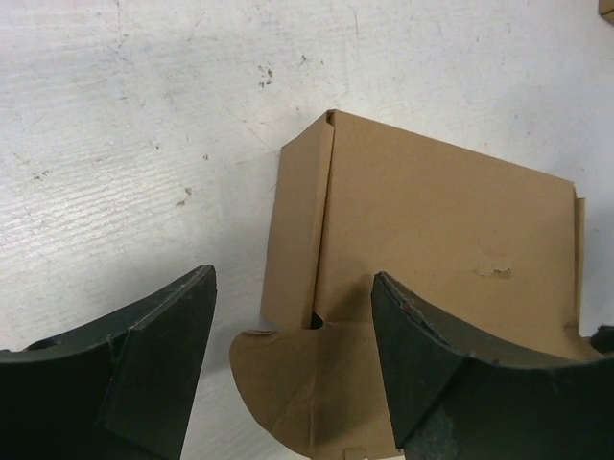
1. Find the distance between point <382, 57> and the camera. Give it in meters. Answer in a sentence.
Seen from the camera, point <382, 57> lies at a depth of 0.236 metres.
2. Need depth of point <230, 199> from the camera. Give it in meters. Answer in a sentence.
From where the picture was taken, point <230, 199> is about 0.193 metres away.
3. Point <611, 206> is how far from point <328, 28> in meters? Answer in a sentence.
The 3D distance between point <328, 28> and point <611, 206> comes to 0.299 metres.
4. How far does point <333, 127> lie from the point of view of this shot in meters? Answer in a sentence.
The z-distance from the camera to point <333, 127> is 0.159 metres.
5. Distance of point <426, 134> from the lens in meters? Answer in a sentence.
Looking through the camera, point <426, 134> is about 0.248 metres away.
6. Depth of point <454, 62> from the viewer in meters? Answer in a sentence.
Point <454, 62> lies at roughly 0.261 metres from the camera.
